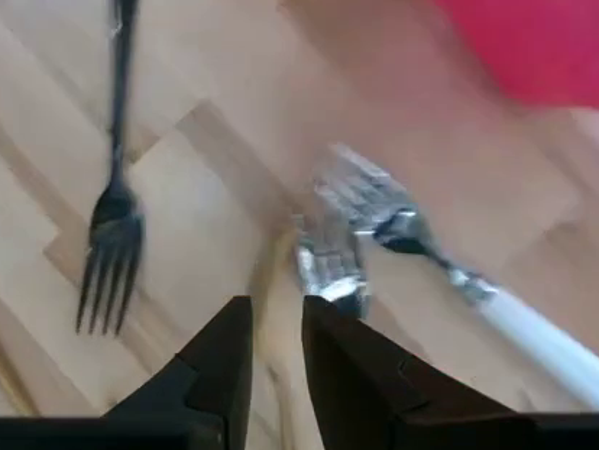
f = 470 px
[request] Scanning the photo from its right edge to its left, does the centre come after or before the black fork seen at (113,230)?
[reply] before
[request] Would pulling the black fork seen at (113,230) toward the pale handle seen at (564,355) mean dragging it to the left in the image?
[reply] no
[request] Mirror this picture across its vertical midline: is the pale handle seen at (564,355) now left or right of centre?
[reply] left
